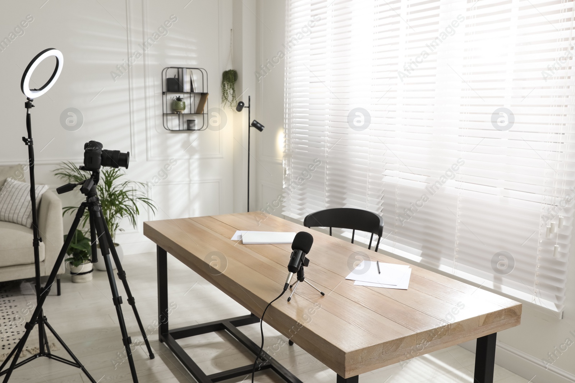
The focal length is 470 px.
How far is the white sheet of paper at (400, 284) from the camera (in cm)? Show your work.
Edges: (353, 285), (411, 271)
True size parallel to the image plane ~ 22.8 cm
Size in pixels = sqrt((411 - 353)**2 + (285 - 271)**2) = 60 px
Distance from the camera = focal length * true size / size in pixels = 470 * 22.8 / 60 = 178.6 cm
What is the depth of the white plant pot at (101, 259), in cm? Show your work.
Edges: (97, 256), (123, 256)
True size parallel to the image plane ~ 24.4 cm
Size in pixels = 123 - 97 = 26 px
Distance from the camera = focal length * true size / size in pixels = 470 * 24.4 / 26 = 441.1 cm
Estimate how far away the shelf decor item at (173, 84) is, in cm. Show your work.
Edges: (173, 77), (173, 92)
True size parallel to the image plane ~ 15.5 cm
Size in pixels = 92 - 77 = 15 px
Distance from the camera = focal length * true size / size in pixels = 470 * 15.5 / 15 = 485.7 cm
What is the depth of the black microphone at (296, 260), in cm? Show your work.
Edges: (298, 232), (287, 288)
True size parallel to the image plane ~ 20.0 cm
Size in pixels = sqrt((298 - 287)**2 + (288 - 232)**2) = 57 px
Distance from the camera = focal length * true size / size in pixels = 470 * 20.0 / 57 = 164.9 cm
